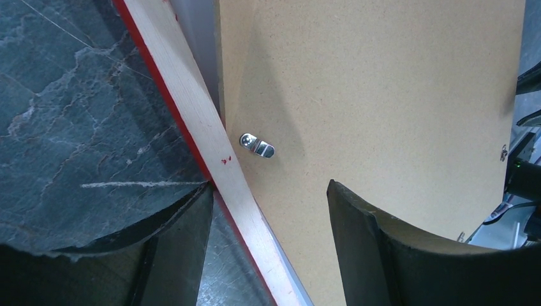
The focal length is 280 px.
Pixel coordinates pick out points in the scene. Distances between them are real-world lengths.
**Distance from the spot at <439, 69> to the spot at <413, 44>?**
Around 4.6 cm.

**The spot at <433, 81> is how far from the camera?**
Around 23.1 cm.

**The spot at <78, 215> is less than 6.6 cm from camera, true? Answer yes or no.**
No.

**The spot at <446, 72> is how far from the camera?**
Around 23.7 cm.

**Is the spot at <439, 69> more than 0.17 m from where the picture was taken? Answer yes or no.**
Yes.

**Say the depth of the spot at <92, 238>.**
Around 13.0 cm.

